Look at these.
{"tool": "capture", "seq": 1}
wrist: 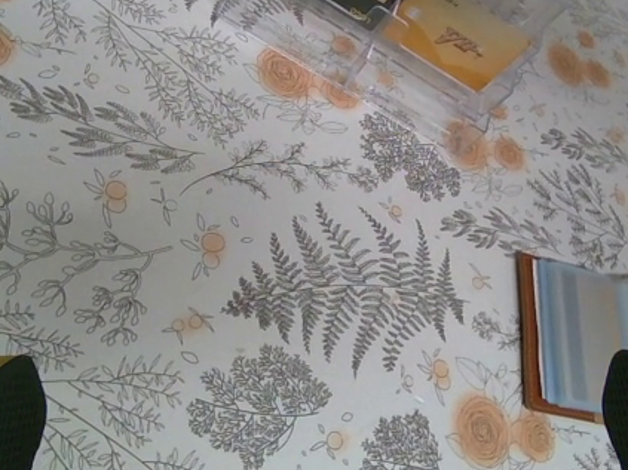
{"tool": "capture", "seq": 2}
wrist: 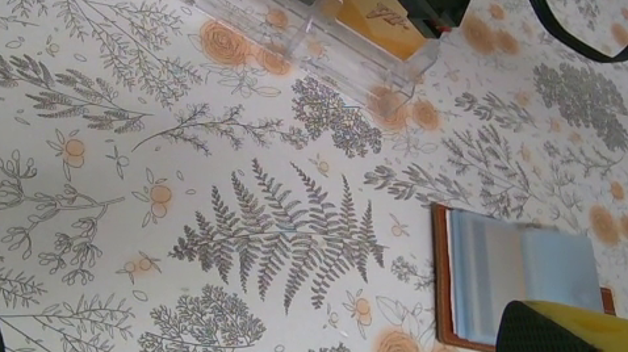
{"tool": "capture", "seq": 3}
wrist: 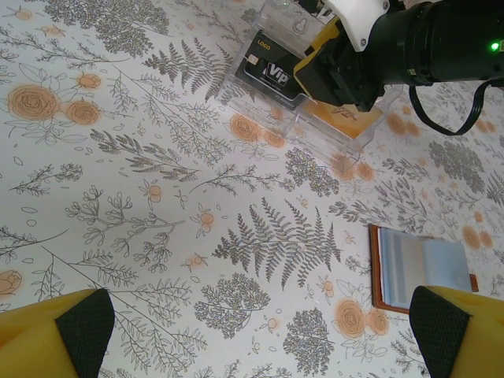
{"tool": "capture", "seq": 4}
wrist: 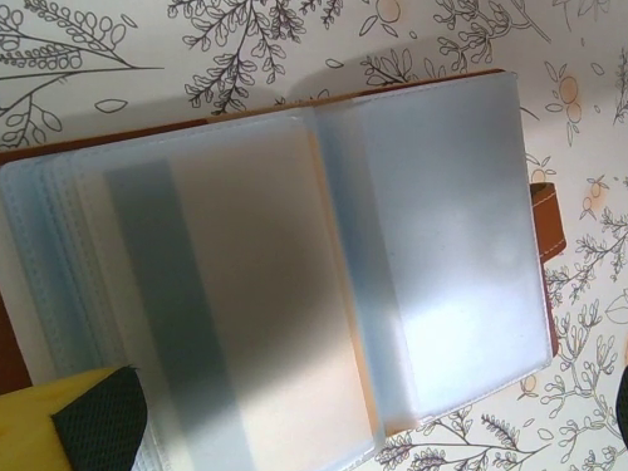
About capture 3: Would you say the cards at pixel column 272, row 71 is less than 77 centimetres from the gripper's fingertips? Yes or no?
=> Yes
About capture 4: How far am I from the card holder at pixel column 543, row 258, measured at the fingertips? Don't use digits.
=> Nine centimetres
